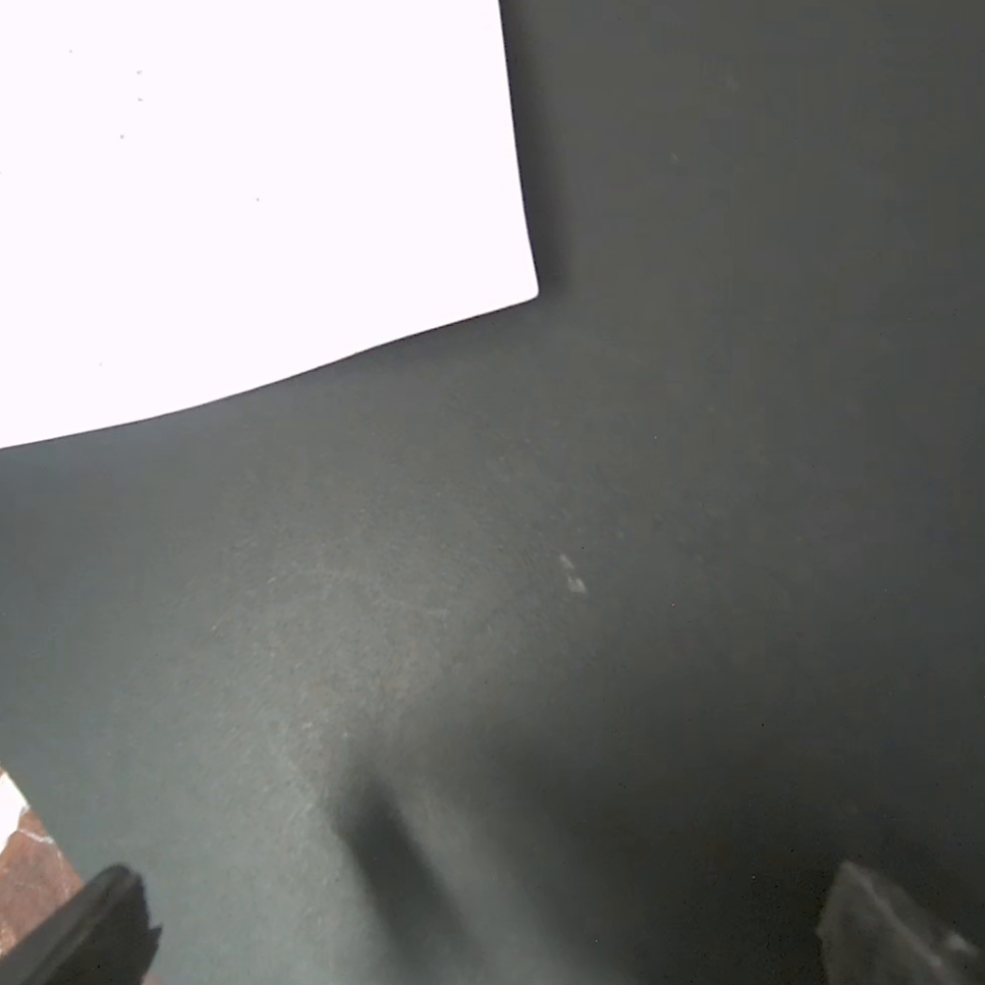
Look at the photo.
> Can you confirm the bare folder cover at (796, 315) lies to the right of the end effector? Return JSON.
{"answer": true}
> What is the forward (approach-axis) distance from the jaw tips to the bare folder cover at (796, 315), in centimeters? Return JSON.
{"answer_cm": 4.1}
